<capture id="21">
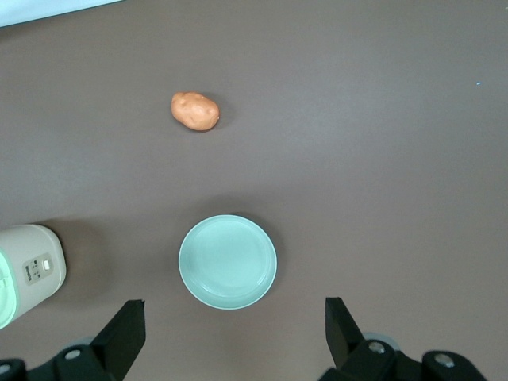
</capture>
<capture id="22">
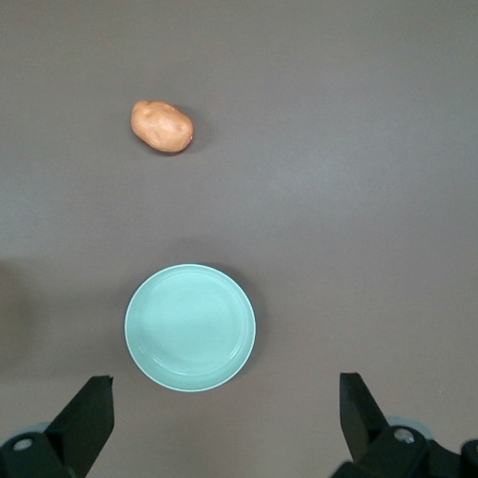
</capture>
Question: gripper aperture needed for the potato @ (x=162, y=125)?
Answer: About 6.5cm.

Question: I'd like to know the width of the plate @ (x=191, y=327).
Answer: About 19.9cm.

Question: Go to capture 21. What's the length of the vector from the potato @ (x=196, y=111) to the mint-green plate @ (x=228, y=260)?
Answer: About 30.4cm.

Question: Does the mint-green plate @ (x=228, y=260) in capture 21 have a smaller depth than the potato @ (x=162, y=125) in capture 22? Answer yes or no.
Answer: No.

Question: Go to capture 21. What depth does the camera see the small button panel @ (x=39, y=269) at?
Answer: About 56.6cm.

